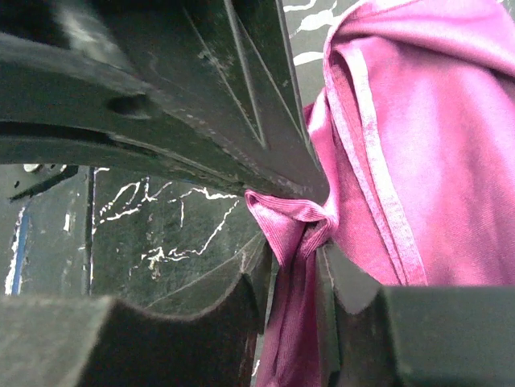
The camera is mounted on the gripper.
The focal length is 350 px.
lateral correction for the purple cloth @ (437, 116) (centimeters)	right by 6.5
the purple cloth along-axis offset from the fingertips (centimeters)	4.1
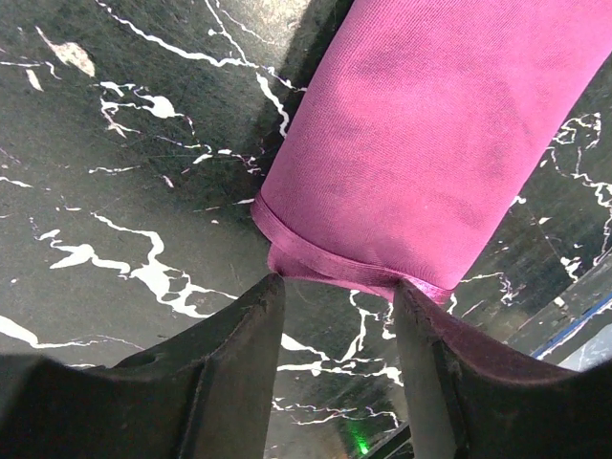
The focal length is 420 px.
lateral correction for the purple cloth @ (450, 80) (centimeters)	right by 3.3
the purple cloth along-axis offset from the fingertips (centimeters)	2.6
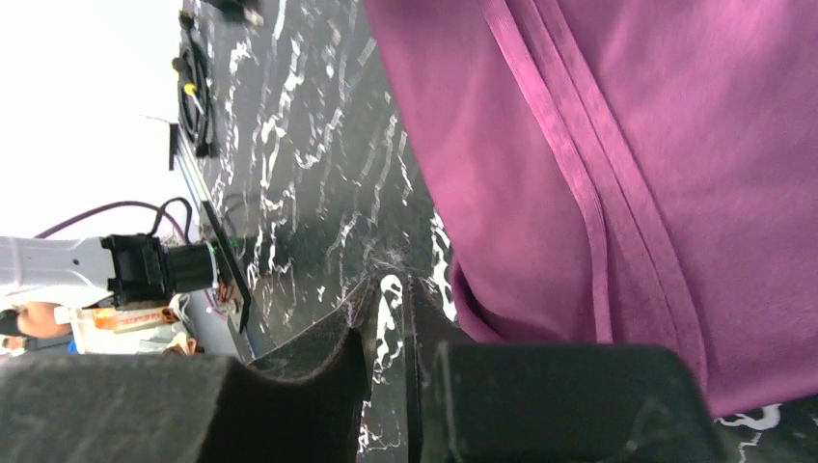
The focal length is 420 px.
lateral correction for the purple cloth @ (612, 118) (centimeters)	right by 7.4
the purple cloth along-axis offset from the fingertips (centimeters)	3.2
